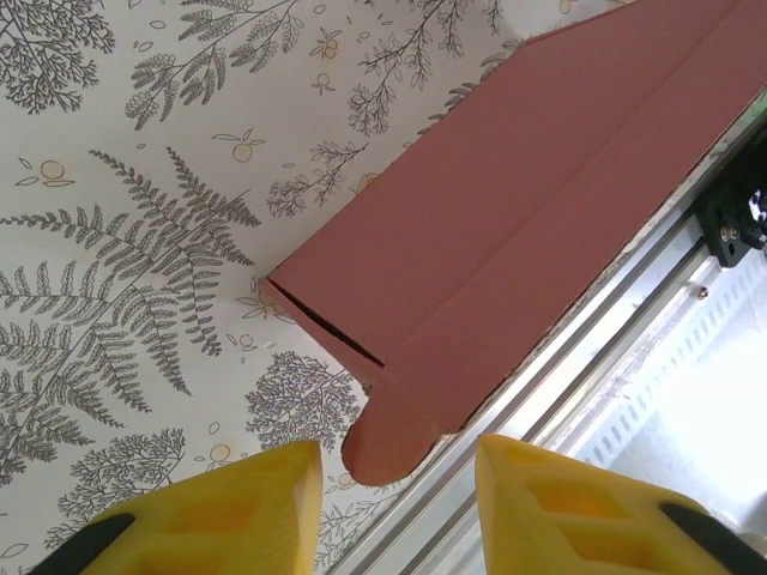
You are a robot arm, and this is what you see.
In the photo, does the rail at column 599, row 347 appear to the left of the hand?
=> No
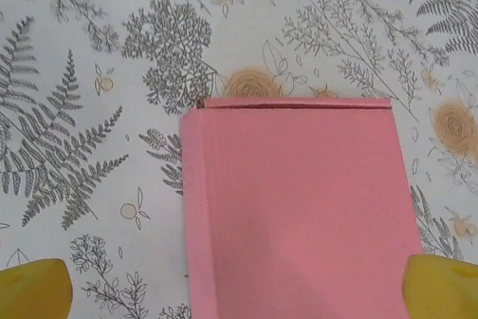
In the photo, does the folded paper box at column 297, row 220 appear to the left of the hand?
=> No
